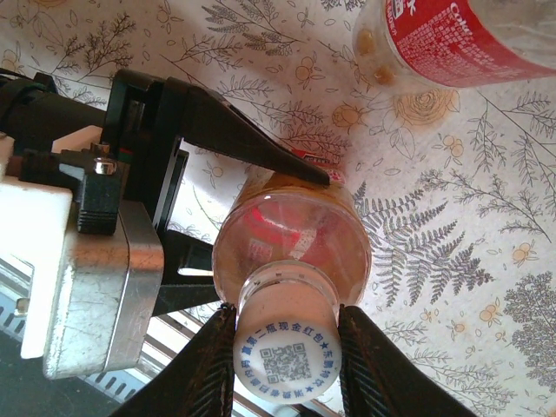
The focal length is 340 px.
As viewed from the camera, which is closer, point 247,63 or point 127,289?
point 127,289

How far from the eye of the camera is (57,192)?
0.275 feet

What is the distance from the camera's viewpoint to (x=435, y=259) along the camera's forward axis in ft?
0.912

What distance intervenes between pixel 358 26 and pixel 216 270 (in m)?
0.191

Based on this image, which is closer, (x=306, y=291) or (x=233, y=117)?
(x=306, y=291)

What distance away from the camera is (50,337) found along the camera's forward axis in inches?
3.53

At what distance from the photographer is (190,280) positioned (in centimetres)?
16.5

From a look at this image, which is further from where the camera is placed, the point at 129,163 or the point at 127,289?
the point at 129,163

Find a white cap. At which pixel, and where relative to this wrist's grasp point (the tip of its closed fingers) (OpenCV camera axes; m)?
(287, 369), offset (0.000, 0.010, -0.007)

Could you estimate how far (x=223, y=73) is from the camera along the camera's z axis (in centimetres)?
24.5

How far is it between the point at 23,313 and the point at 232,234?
2.85 inches

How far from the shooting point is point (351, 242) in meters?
0.139

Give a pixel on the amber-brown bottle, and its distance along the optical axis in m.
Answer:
[295, 234], 0.139 m

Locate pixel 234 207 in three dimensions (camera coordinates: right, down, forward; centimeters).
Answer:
(-1.9, -0.2, 14.6)

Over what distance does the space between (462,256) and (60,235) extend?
28.2cm

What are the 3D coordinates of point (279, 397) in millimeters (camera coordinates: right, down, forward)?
(0, 51, 93)

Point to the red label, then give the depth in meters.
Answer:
(452, 35), 0.094 meters

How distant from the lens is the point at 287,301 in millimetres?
90

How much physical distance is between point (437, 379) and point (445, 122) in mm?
233

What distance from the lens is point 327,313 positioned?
0.300 feet
